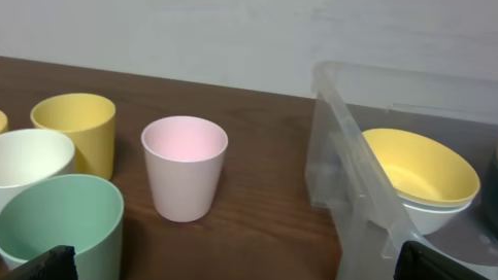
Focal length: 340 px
Euclidean distance to the yellow cup @ [77, 114] from fingertips: 32 centimeters
lateral move to align with the pink cup @ [183, 140]: 5 centimeters to the left
approach-axis distance from the jaw tips to the pink cup @ [183, 140]: 24 centimeters
